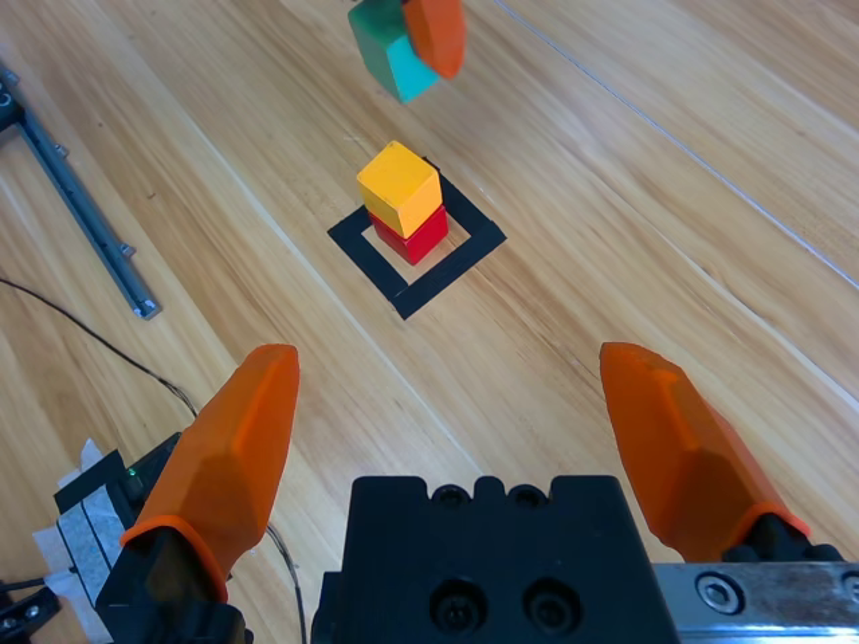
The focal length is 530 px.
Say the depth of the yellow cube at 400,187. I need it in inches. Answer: 13.5 in.
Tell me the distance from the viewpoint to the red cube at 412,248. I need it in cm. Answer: 38.7 cm.
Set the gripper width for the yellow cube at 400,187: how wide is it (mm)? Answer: 53 mm.
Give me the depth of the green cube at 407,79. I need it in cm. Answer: 28.6 cm.
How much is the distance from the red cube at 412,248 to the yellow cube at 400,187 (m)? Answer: 0.055 m.
